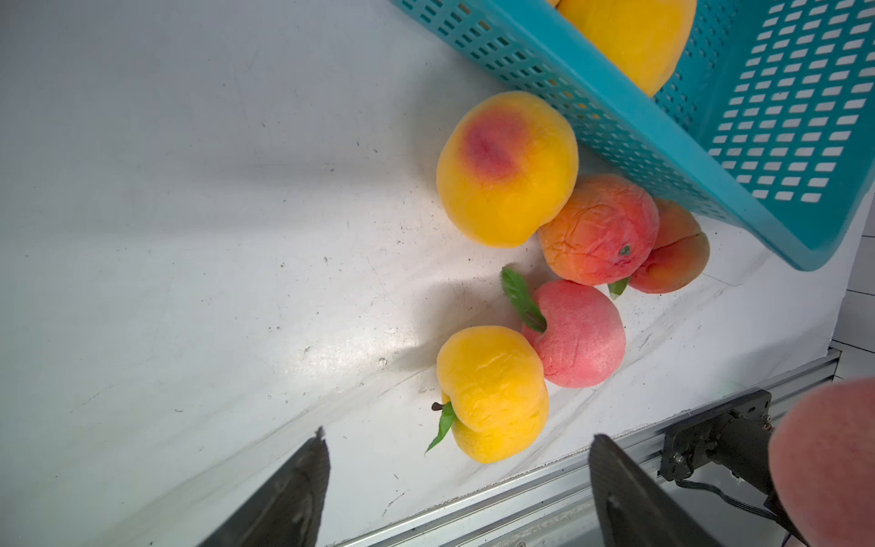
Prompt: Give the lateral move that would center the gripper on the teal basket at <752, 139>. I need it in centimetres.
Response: 24.1 centimetres right

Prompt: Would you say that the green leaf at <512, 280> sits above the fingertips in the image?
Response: yes

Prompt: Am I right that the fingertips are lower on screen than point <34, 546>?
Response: no

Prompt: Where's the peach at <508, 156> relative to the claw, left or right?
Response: right

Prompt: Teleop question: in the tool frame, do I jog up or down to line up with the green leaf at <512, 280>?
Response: down

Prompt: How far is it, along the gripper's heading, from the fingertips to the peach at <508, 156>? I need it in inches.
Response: 3.6 inches

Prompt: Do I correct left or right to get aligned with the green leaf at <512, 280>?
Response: right

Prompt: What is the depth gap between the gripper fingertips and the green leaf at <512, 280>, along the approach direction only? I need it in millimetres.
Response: 145 millimetres

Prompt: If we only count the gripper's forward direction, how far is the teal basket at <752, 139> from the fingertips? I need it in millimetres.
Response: 199 millimetres

